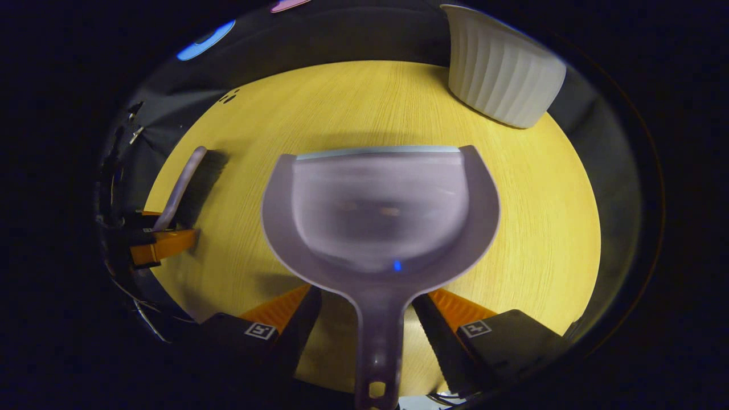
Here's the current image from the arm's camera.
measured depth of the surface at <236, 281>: 6 in.
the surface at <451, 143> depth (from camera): 8 in.
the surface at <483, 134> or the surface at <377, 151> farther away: The surface at <483, 134>.
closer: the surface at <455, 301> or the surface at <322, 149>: The surface at <455, 301>.
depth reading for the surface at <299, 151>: 9 in.
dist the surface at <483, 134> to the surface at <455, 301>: 10 in.
